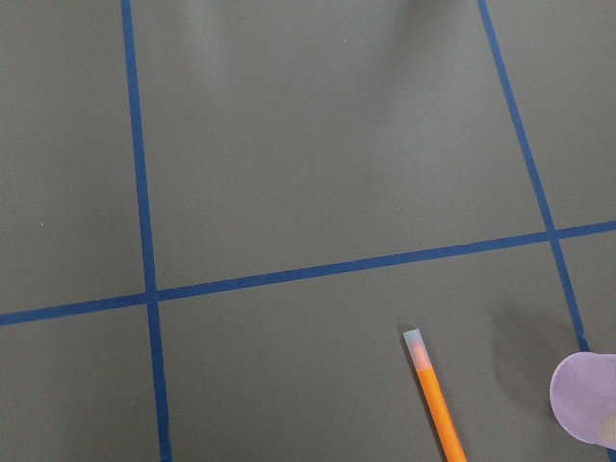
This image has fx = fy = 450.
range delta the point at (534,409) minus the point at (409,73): -69mm.
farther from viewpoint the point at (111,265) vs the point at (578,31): The point at (578,31).
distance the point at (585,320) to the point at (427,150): 231mm.
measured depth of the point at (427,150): 470mm.
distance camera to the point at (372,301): 429mm.
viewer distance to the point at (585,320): 442mm.
